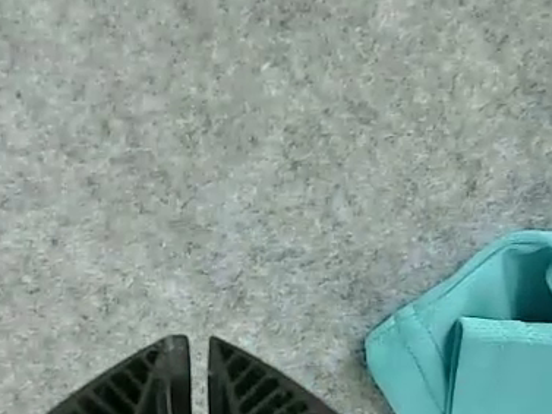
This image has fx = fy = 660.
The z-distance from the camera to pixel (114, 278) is 7.7 inches.
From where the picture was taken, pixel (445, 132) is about 7.6 inches away.
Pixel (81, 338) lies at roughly 7.9 inches from the camera.
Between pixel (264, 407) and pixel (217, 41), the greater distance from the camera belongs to pixel (217, 41).
